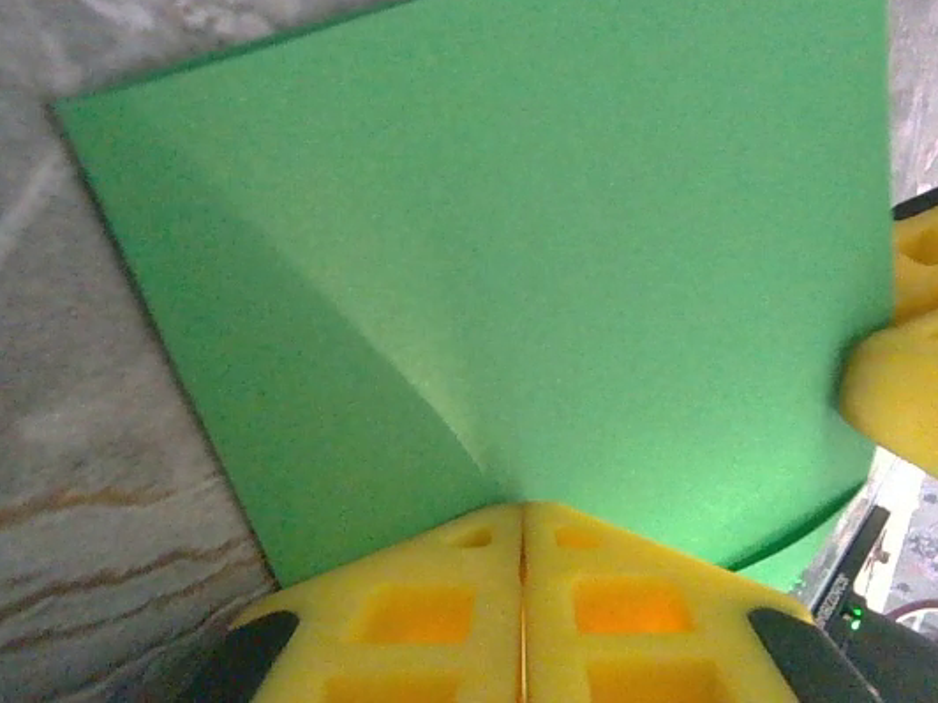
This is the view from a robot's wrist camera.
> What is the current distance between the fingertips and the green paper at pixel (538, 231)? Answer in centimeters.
The green paper at pixel (538, 231) sits 4.4 centimeters from the gripper's fingertips.
